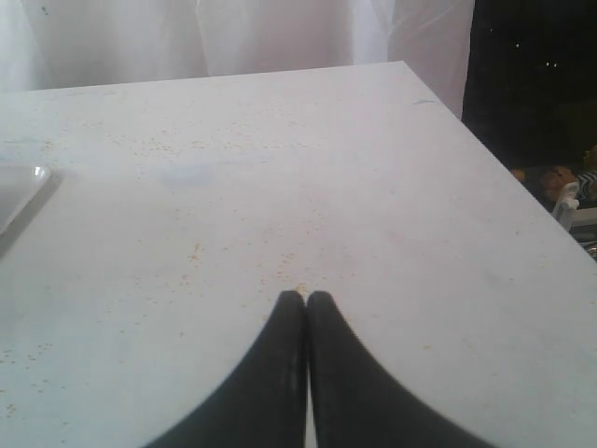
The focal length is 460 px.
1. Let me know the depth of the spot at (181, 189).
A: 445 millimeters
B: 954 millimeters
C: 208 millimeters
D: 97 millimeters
A
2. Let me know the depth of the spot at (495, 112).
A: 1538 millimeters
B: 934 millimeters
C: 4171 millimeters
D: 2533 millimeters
A
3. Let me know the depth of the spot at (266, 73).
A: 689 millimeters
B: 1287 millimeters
A
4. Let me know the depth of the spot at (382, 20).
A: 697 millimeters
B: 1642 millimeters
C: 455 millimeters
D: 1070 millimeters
A
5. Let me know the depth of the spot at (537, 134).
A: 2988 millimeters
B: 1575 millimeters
B
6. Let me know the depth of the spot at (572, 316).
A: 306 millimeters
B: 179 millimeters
A
